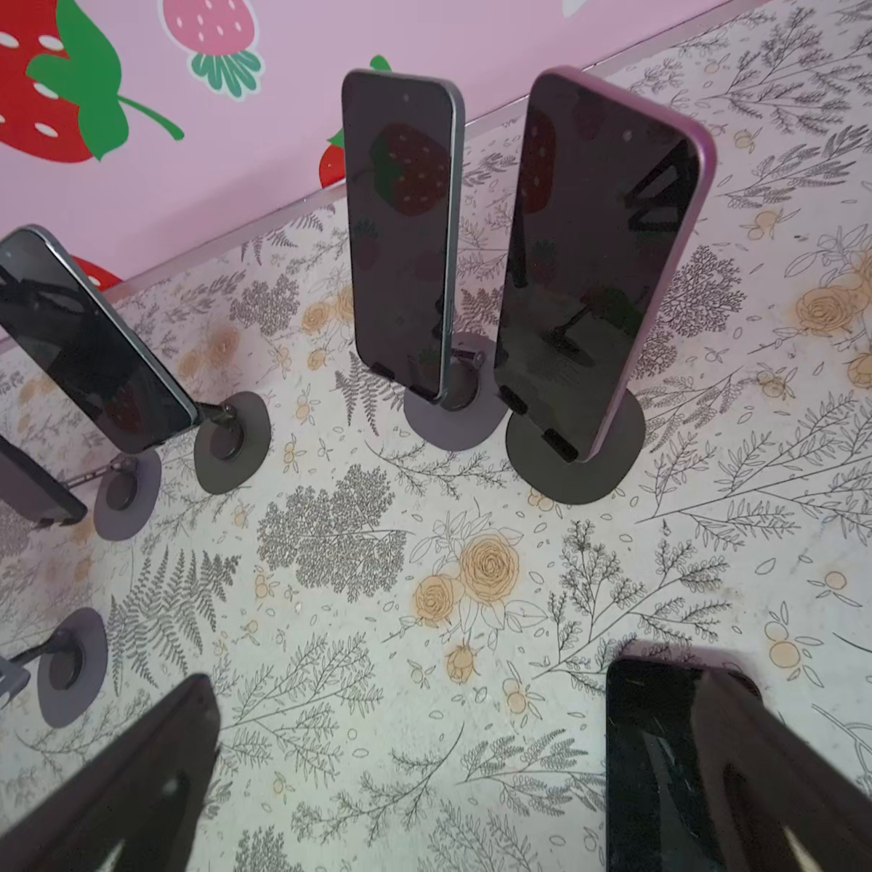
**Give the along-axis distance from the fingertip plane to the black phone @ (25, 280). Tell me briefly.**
About 252 mm along the axis.

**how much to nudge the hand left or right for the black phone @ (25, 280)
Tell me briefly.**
265 mm to the left to line up with the black phone @ (25, 280).

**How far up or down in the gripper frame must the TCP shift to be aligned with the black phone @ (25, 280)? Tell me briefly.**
You need 25 mm up.

